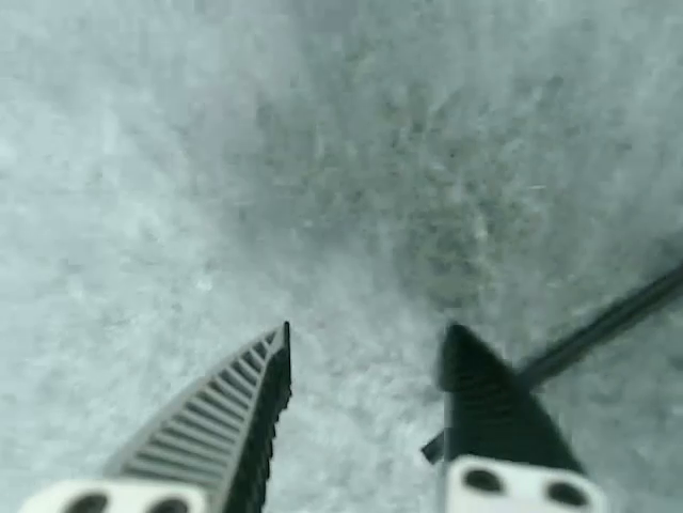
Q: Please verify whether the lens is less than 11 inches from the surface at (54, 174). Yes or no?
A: Yes.
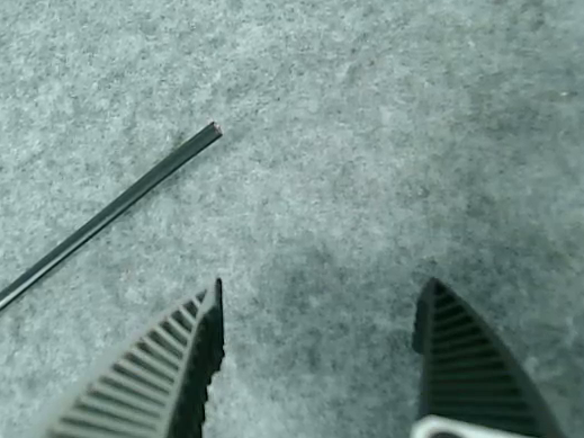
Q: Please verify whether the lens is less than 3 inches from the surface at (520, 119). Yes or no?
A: No.
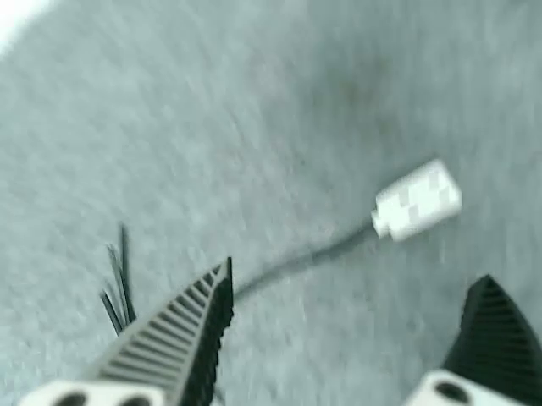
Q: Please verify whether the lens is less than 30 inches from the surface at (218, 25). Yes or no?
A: Yes.
